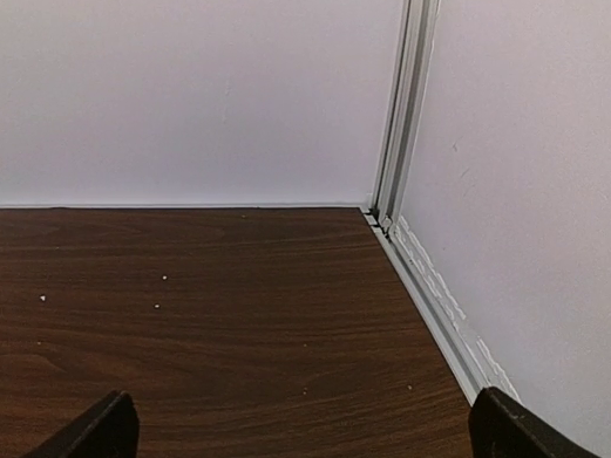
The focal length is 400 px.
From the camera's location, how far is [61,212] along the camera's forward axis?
0.414 meters

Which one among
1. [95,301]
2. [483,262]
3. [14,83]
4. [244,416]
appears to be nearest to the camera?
[244,416]

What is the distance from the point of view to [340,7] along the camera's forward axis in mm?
398

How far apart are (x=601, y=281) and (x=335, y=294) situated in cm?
22.0

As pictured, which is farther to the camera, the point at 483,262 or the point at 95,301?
the point at 483,262

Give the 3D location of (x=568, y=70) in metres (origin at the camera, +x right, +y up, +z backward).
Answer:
(0.184, 0.107, -0.220)

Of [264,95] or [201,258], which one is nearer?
[201,258]

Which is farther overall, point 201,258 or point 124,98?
point 124,98

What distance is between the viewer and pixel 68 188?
44.4cm

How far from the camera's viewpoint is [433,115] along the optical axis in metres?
0.420

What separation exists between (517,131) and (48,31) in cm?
48.9

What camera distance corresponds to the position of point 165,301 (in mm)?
319

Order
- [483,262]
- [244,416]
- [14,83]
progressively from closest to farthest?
[244,416]
[483,262]
[14,83]

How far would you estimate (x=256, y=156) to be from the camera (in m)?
0.472

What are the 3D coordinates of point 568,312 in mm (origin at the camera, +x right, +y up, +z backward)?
(181, -60, -230)

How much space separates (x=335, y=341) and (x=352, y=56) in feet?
1.036

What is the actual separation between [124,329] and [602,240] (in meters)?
0.344

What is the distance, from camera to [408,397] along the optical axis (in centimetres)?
25.9

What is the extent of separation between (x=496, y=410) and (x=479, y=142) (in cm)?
30.5

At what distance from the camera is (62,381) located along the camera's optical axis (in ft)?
0.753

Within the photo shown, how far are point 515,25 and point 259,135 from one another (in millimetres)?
304

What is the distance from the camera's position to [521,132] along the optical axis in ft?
0.915

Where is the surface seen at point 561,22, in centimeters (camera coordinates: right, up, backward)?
(18.5, 14.5, -21.8)
